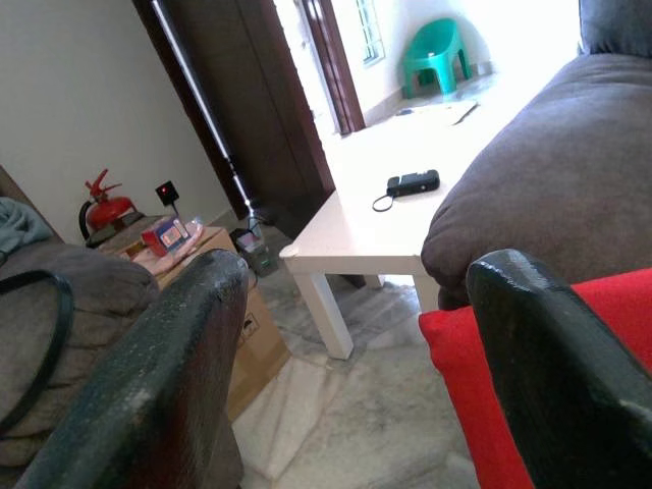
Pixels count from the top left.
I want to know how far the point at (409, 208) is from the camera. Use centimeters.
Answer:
I'd estimate 90.6 centimeters.
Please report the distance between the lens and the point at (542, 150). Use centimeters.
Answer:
The camera is 44.3 centimeters from the point at (542, 150).
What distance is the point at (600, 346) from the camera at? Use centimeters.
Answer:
Close to 6.2 centimeters.
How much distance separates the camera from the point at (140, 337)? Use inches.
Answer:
2.5 inches.
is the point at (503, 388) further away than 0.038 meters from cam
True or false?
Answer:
True
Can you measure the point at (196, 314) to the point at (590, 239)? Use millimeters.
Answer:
roughly 368 millimeters
